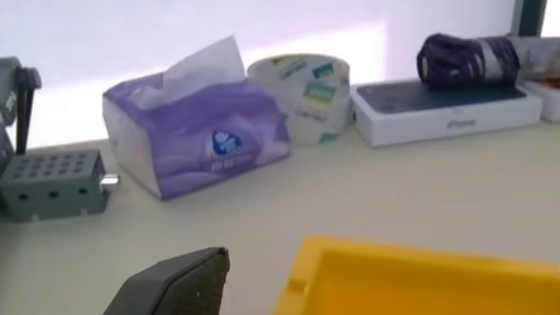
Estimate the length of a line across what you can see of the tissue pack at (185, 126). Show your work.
Physical span ≈ 13.5 cm
Endpoints: (114, 151), (271, 98)
Apparent span = √((271 − 114)² + (151 − 98)²) = 166 px
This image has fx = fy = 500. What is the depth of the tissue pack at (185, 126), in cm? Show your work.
Distance = focal length × physical span / apparent span = 500 × 13.5 / 166 = 40.7 cm
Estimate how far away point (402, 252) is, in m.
0.208
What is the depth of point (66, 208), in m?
0.359
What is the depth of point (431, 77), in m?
0.489
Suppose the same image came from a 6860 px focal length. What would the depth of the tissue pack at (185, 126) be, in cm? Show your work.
Distance = focal length × physical span / apparent span = 6860 × 13.5 / 166 = 557.9 cm
